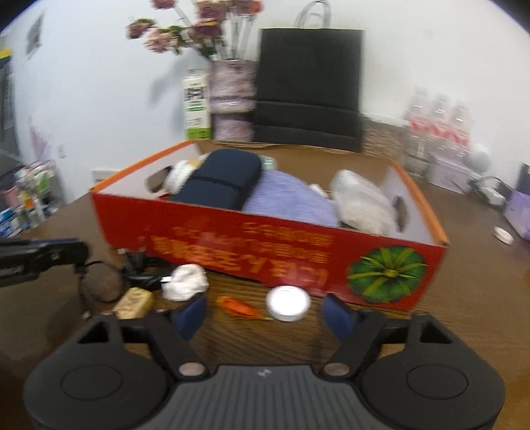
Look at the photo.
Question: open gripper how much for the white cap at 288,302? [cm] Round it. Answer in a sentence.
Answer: The estimated width of the white cap at 288,302 is 3 centimeters.

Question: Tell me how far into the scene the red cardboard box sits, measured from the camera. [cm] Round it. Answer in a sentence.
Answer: The red cardboard box sits 16 centimeters from the camera.

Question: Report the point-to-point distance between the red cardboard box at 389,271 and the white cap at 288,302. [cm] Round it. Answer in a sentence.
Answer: The direct distance between the red cardboard box at 389,271 and the white cap at 288,302 works out to 8 centimeters.

